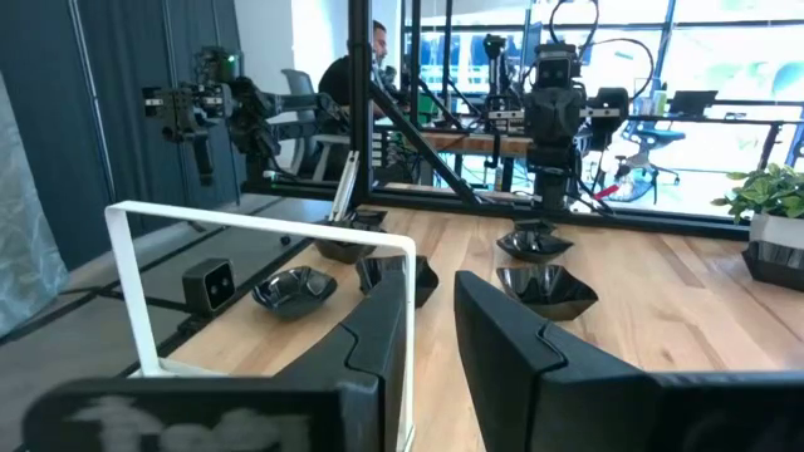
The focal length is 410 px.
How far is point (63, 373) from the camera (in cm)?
156.3
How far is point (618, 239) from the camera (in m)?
0.669
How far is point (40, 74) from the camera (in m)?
2.024
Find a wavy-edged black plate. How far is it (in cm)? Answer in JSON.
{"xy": [294, 293], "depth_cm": 43.2}
